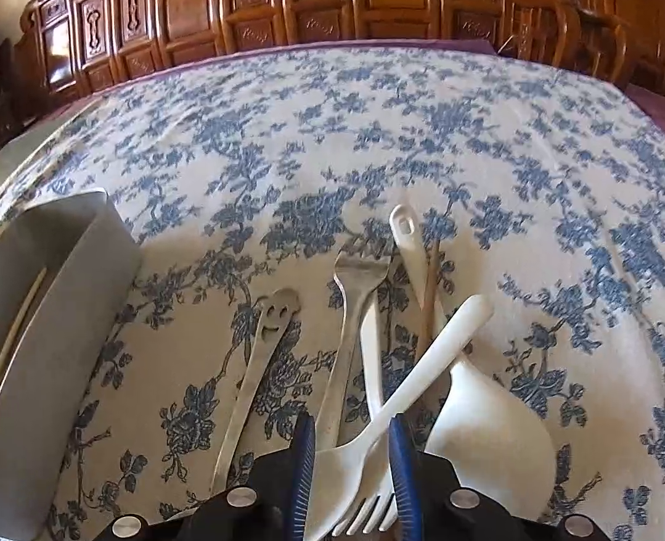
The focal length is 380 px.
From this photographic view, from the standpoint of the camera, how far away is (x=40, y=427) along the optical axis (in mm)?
131

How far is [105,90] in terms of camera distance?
4.001 feet

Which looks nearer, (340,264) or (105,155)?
(340,264)

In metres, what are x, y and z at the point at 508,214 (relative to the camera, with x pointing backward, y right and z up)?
(-0.230, 0.114, 0.040)

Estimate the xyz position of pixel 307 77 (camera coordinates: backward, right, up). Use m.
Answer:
(-0.457, -0.035, 0.257)

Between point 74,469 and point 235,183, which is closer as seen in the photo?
point 74,469

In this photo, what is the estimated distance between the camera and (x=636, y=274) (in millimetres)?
187

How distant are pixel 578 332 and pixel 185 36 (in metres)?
1.465

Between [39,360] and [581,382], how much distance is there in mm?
259

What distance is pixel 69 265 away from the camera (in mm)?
164

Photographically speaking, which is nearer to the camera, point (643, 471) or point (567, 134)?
point (643, 471)

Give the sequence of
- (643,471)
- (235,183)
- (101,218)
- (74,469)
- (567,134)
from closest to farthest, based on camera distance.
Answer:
(643,471), (74,469), (101,218), (235,183), (567,134)

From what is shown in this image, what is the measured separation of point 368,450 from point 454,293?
9.3cm

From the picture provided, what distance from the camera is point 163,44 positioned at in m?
1.140

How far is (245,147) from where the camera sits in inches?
12.55

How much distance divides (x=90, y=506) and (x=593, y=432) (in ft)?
0.779

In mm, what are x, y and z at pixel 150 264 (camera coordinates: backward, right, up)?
(-232, -120, 7)

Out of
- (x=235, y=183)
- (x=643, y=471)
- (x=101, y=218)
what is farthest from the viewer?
(x=235, y=183)

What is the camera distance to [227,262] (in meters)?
0.222

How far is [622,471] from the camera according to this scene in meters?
0.112

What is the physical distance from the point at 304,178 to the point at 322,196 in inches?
1.10

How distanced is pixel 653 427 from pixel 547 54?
0.776m

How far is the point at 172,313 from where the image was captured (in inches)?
7.90
